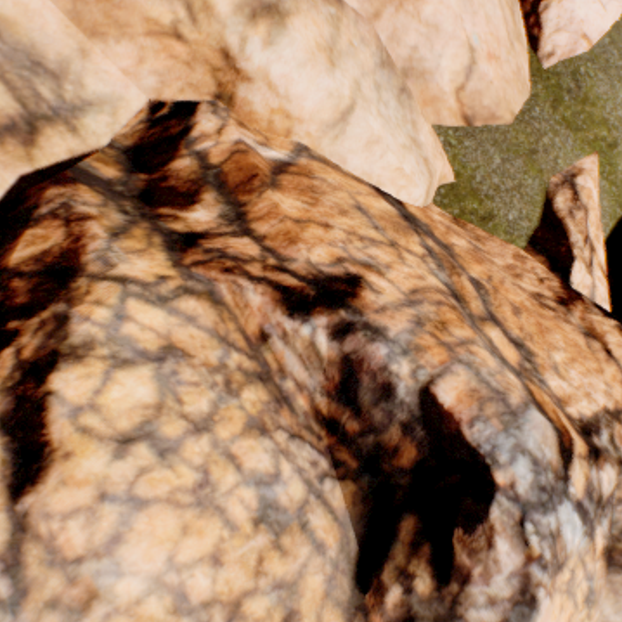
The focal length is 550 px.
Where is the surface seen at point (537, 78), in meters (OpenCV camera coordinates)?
(3.62, -3.70, 8.18)

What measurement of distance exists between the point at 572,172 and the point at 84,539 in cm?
788

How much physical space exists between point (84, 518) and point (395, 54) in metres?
6.69

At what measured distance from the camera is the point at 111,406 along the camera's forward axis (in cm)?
297

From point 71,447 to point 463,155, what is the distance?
6435mm

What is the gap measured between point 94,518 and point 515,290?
14.8ft

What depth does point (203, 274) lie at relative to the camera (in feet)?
11.8

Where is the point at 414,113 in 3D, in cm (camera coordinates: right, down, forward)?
(134, -251, 679)

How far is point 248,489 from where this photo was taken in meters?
3.19

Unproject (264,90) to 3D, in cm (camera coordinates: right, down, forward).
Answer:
(-40, -206, 521)

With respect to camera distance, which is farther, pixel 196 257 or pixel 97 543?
pixel 196 257

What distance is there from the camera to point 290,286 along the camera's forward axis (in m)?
3.69

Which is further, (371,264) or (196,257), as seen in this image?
(371,264)

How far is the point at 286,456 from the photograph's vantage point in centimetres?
354

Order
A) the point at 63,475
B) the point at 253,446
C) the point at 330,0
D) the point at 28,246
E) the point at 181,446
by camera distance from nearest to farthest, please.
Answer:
the point at 63,475 < the point at 181,446 < the point at 253,446 < the point at 28,246 < the point at 330,0

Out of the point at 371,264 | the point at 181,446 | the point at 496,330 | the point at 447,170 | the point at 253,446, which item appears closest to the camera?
the point at 181,446

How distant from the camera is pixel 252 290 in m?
3.60

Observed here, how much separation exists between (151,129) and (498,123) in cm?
511

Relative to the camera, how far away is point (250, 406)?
3.55m

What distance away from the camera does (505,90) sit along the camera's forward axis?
7765mm

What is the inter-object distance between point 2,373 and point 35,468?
0.56 metres

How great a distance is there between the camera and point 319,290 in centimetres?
373

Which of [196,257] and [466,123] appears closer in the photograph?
[196,257]
